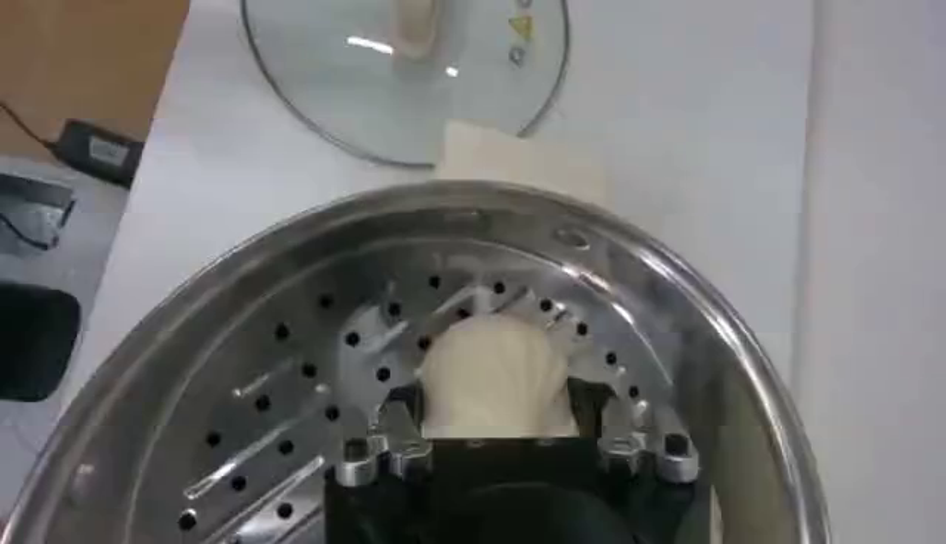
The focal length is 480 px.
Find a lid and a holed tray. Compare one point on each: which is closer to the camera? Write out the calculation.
Lid: at (398, 74), depth ~ 40.5 cm
Holed tray: at (297, 399), depth ~ 22.7 cm
Depths: 22.7 < 40.5
Answer: holed tray
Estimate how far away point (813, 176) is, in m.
0.487
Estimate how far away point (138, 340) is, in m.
0.154
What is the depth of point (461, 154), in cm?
21.0
